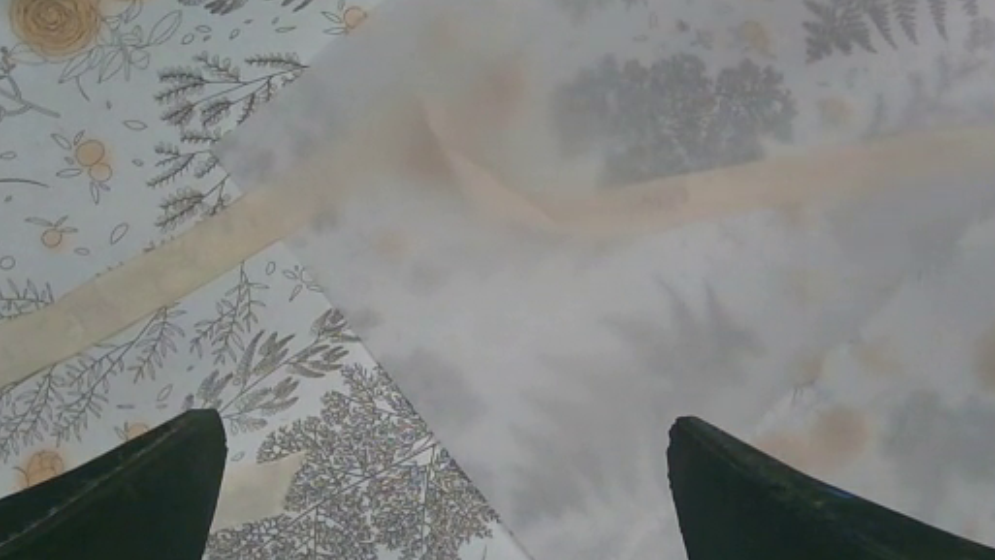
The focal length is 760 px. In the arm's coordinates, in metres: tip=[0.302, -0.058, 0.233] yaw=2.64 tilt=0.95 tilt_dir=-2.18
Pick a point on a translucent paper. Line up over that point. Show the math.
Translucent paper: at (718, 148)
Spot straight below the gripper: (382, 403)
Offset right in the image: about 0.168 m
Offset up in the image: about 0.130 m
Image right, in the arm's axes = (cos(yaw), sin(yaw)) = (cos(2.64), sin(2.64)) = (-0.877, 0.481)
Image up, in the arm's axes = (-sin(yaw), cos(yaw)) = (-0.481, -0.877)
Move = offset right * image right + offset up * image up = 0.168 * (-0.877, 0.481) + 0.130 * (-0.481, -0.877) = (-0.210, -0.033) m
Goal = tip + move = (0.302, -0.058) + (-0.210, -0.033) = (0.092, -0.091) m
Length of the move = sqrt((-0.210)^2 + (-0.033)^2) = 0.213 m
Lined up before moving (within 0.02 m)? 0.213 >= 0.02, so no
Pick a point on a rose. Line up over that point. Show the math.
Rose: at (53, 12)
Spot straight below the gripper: (382, 403)
Offset right in the image: about -0.154 m
Offset up in the image: about 0.178 m
Image right, in the arm's axes = (cos(yaw), sin(yaw)) = (cos(2.64), sin(2.64)) = (-0.877, 0.481)
Image up, in the arm's axes = (-sin(yaw), cos(yaw)) = (-0.481, -0.877)
Move = offset right * image right + offset up * image up = -0.154 * (-0.877, 0.481) + 0.178 * (-0.481, -0.877) = (0.049, -0.230) m
Goal = tip + move = (0.302, -0.058) + (0.049, -0.230) = (0.351, -0.288) m
Length of the move = sqrt(0.049^2 + (-0.230)^2) = 0.235 m
Lined up before moving (within 0.02 m)? 0.235 >= 0.02, so no
